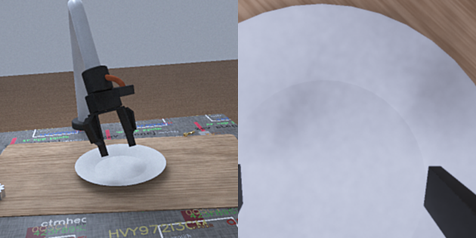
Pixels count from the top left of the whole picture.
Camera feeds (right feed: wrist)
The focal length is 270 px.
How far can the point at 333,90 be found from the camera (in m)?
0.189

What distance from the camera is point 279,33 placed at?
178 millimetres

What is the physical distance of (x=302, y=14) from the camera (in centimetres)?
18.1

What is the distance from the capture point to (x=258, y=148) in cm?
17.0

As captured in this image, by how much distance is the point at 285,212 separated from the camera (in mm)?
167

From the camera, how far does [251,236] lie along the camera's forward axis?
160mm

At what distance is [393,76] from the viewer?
0.641ft

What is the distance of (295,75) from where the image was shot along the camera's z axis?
0.601 feet

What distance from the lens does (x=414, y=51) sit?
0.196 m

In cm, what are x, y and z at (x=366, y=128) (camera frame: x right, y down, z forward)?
(0.5, 0.7, 19.0)
